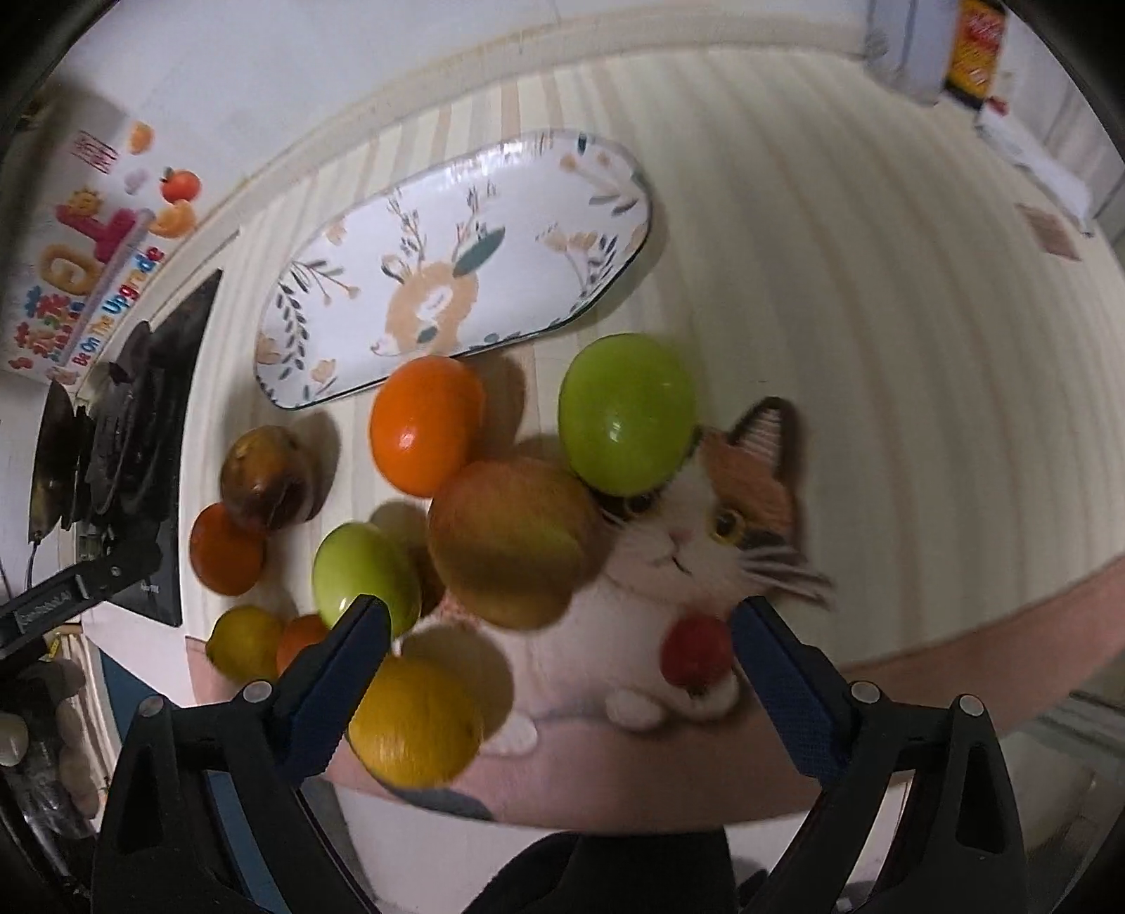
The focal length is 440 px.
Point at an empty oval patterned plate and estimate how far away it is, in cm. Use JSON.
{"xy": [450, 259], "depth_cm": 23.3}
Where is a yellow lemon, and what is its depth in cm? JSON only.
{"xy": [415, 724], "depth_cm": 14.5}
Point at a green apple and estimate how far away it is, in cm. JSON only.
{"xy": [625, 415], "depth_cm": 15.0}
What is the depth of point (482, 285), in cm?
22.2
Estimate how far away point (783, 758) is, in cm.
15.0
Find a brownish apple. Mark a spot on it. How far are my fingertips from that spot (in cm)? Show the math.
Where the fingertips would meet: at (563, 597), depth ≈ 12.9 cm
Brownish apple: at (512, 541), depth ≈ 14.3 cm
Ahead = object depth - fingertip depth = 14.3 - 12.9 = 1.4 cm
Right of the fingertips ≈ -1.7 cm
Down from the fingertips ≈ -1.5 cm
Distance = √(ahead² + right² + down²) = √(1.4² + (-1.7)² + (-1.5)²) = 2.7 cm
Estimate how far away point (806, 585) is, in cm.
16.2
